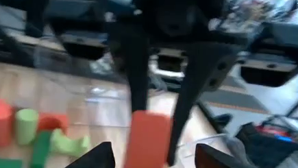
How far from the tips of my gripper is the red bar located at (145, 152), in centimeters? The gap is 0.6 cm.
